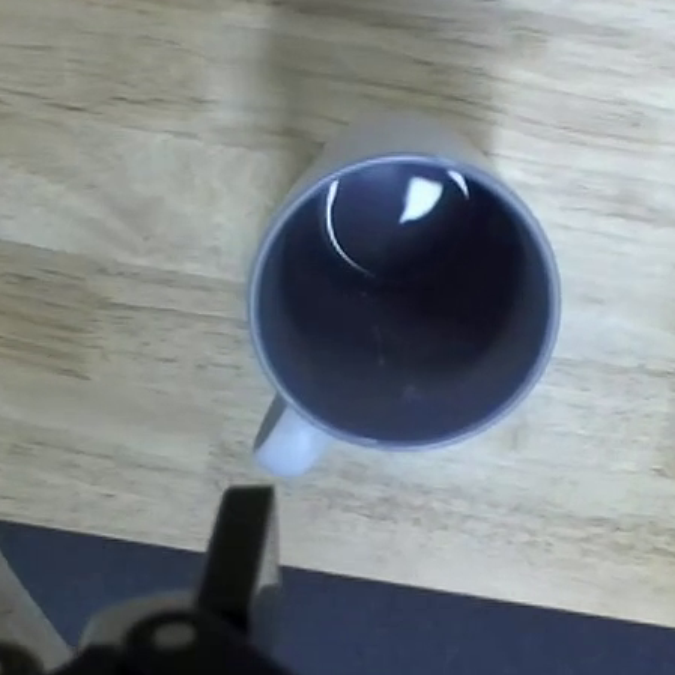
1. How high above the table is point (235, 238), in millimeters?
0 mm
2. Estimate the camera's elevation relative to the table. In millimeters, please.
408 mm
